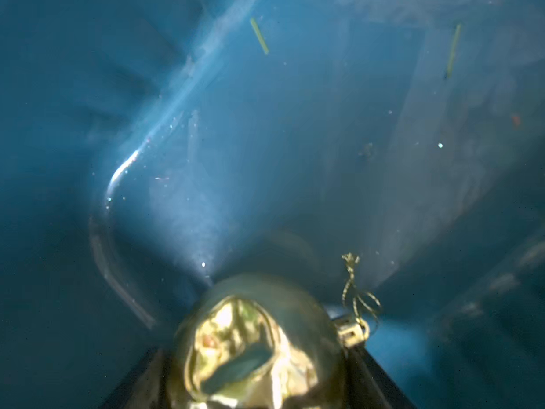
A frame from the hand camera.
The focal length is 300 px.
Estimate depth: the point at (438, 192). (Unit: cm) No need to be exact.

11

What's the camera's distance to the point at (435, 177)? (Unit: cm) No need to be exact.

11

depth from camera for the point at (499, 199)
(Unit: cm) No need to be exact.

11

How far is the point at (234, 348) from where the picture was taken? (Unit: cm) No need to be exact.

8

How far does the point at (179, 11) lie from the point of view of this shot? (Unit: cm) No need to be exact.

9

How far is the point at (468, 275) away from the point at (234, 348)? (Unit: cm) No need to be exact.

9

